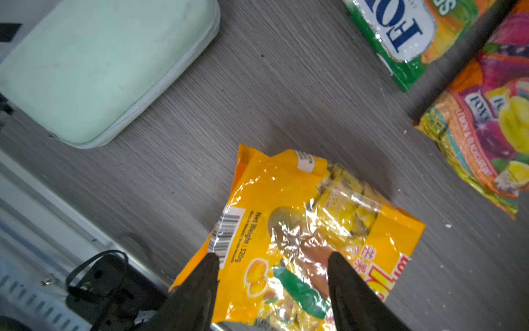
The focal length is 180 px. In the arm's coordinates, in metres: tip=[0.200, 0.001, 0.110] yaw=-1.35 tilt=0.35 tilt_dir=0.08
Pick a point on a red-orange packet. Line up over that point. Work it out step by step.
Red-orange packet: at (486, 135)
Going straight down, the gripper lands at: (266, 224)
Offset right in the picture ≈ 0.198 m
Offset up in the picture ≈ 0.061 m
Picture right, in the arm's axes = (cos(yaw), sin(yaw)) = (cos(-1.35), sin(-1.35)) = (0.219, -0.976)
Picture up, in the arm's axes = (-sin(yaw), cos(yaw)) = (0.976, 0.219)
Move = offset right × picture right + offset up × picture up = 0.198 × (0.219, -0.976) + 0.061 × (0.976, 0.219) = (0.103, -0.180) m
Goal = tip + move = (0.200, 0.001) + (0.103, -0.180) = (0.303, -0.179) m
Length of the move = √(0.103² + (-0.180)²) = 0.207 m
Lined up already (within 0.02 m)? 0.207 ≥ 0.02, so no
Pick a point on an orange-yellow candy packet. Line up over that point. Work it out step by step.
Orange-yellow candy packet: at (286, 195)
Going straight down, the gripper lands at: (266, 224)
Offset right in the picture ≈ 0.015 m
Offset up in the picture ≈ 0.021 m
Picture right, in the arm's axes = (cos(yaw), sin(yaw)) = (cos(-1.35), sin(-1.35)) = (0.219, -0.976)
Picture up, in the arm's axes = (-sin(yaw), cos(yaw)) = (0.976, 0.219)
Move = offset right × picture right + offset up × picture up = 0.015 × (0.219, -0.976) + 0.021 × (0.976, 0.219) = (0.024, -0.010) m
Goal = tip + move = (0.200, 0.001) + (0.024, -0.010) = (0.224, -0.009) m
Length of the move = √(0.024² + (-0.010)²) = 0.026 m
Lined up already (within 0.02 m)? 0.026 ≥ 0.02, so no
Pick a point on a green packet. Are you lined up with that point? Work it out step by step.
Green packet: at (401, 37)
Going straight down, the gripper lands at: (266, 224)
Offset right in the picture ≈ 0.112 m
Offset up in the picture ≈ 0.136 m
Picture right, in the arm's axes = (cos(yaw), sin(yaw)) = (cos(-1.35), sin(-1.35)) = (0.219, -0.976)
Picture up, in the arm's axes = (-sin(yaw), cos(yaw)) = (0.976, 0.219)
Move = offset right × picture right + offset up × picture up = 0.112 × (0.219, -0.976) + 0.136 × (0.976, 0.219) = (0.157, -0.080) m
Goal = tip + move = (0.200, 0.001) + (0.157, -0.080) = (0.357, -0.079) m
Length of the move = √(0.157² + (-0.080)²) = 0.176 m
Lined up (within 0.02 m)? 0.176 ≥ 0.02, so no
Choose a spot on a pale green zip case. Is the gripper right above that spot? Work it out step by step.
Pale green zip case: at (100, 66)
Going straight down, the gripper lands at: (266, 224)
Offset right in the picture ≈ -0.123 m
Offset up in the picture ≈ 0.110 m
Picture right, in the arm's axes = (cos(yaw), sin(yaw)) = (cos(-1.35), sin(-1.35)) = (0.219, -0.976)
Picture up, in the arm's axes = (-sin(yaw), cos(yaw)) = (0.976, 0.219)
Move = offset right × picture right + offset up × picture up = -0.123 × (0.219, -0.976) + 0.110 × (0.976, 0.219) = (0.080, 0.144) m
Goal = tip + move = (0.200, 0.001) + (0.080, 0.144) = (0.280, 0.145) m
Length of the move = √(0.080² + 0.144²) = 0.165 m
Lined up (within 0.02 m)? 0.165 ≥ 0.02, so no
